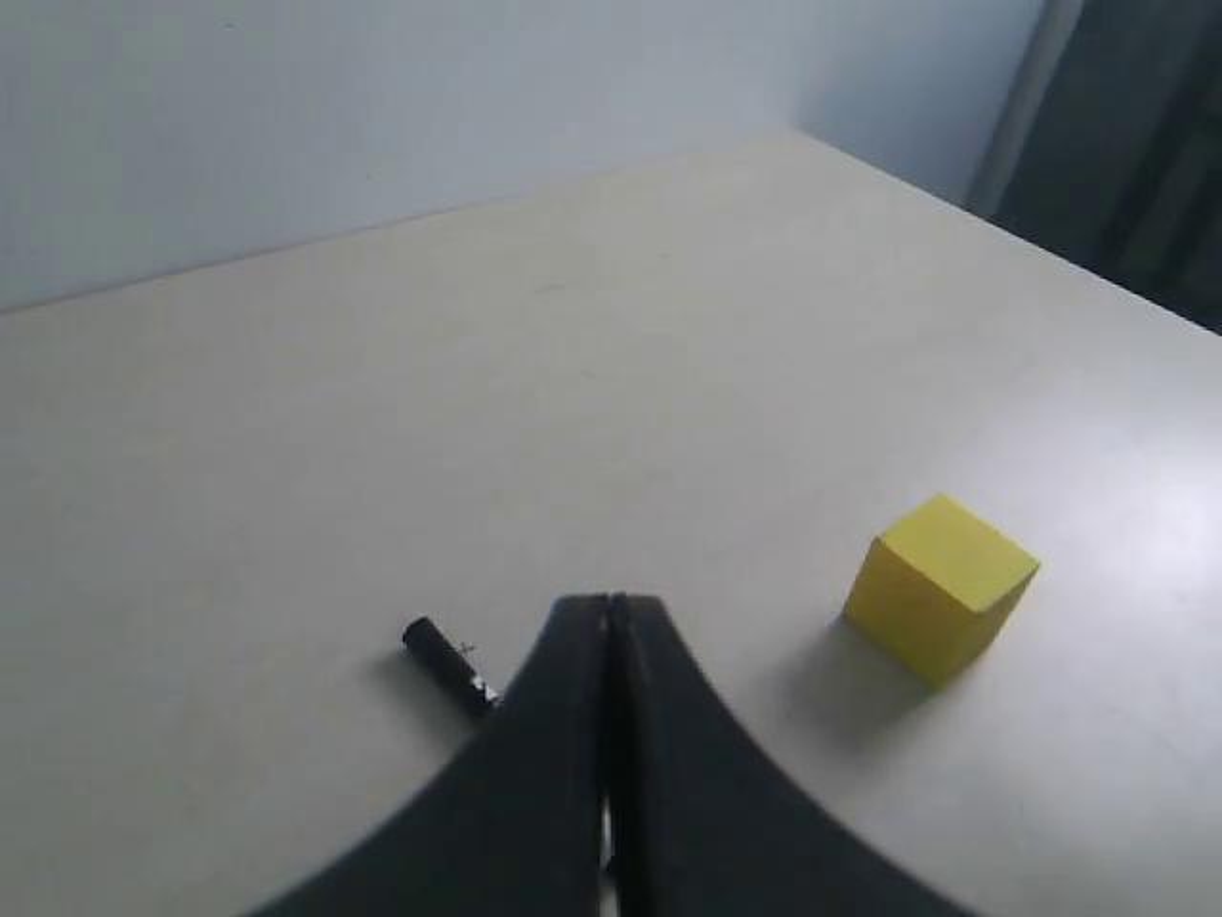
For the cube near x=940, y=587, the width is 7 centimeters.
